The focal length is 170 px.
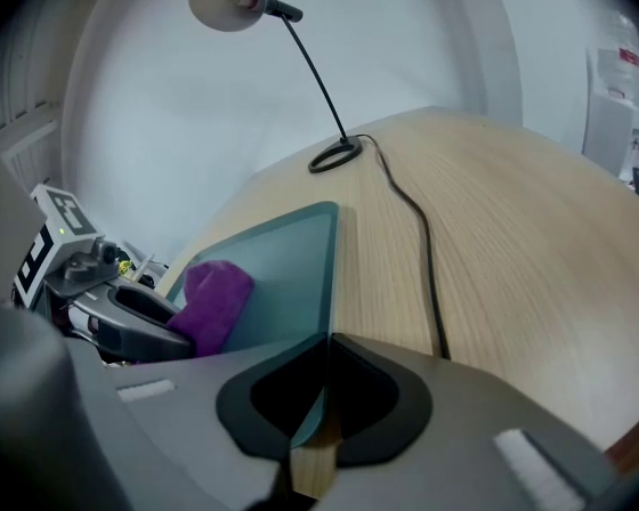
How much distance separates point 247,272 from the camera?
0.689 ft

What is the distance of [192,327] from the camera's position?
0.135m

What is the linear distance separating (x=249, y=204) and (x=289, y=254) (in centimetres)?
35.1

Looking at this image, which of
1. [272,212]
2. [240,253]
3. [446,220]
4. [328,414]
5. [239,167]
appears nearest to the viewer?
[328,414]

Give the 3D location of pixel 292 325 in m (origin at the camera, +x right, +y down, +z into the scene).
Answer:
(-0.023, 0.058, 0.136)

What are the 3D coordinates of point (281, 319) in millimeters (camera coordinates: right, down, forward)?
(-33, 55, 143)

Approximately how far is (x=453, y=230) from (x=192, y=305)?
0.773ft

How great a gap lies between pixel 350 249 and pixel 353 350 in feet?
0.313

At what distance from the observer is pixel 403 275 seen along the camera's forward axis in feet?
0.372

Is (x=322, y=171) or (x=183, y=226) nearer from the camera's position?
(x=322, y=171)

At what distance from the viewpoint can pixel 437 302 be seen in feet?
0.291

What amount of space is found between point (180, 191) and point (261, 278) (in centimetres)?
130.4

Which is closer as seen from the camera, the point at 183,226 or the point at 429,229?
the point at 429,229

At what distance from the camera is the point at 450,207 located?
0.430 feet

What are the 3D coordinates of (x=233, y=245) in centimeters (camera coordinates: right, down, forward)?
(-15.3, -1.7, 29.2)

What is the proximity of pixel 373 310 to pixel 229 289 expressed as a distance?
12.8 cm

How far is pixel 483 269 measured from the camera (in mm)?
84

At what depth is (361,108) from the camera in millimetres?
573

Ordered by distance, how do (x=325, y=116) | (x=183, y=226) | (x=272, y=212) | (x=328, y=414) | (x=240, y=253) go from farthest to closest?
(x=183, y=226) → (x=325, y=116) → (x=272, y=212) → (x=240, y=253) → (x=328, y=414)

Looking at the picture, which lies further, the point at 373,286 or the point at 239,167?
the point at 239,167

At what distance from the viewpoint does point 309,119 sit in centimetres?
64.1

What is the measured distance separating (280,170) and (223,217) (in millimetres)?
267

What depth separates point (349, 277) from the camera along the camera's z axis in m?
0.136
